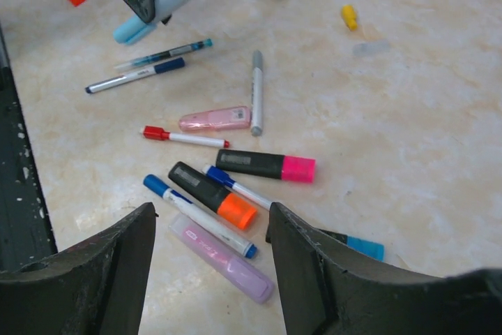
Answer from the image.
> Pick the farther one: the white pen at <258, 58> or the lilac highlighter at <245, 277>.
white pen
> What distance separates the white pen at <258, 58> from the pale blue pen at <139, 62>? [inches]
6.6
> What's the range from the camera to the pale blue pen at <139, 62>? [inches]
16.6
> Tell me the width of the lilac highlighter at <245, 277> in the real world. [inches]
0.9
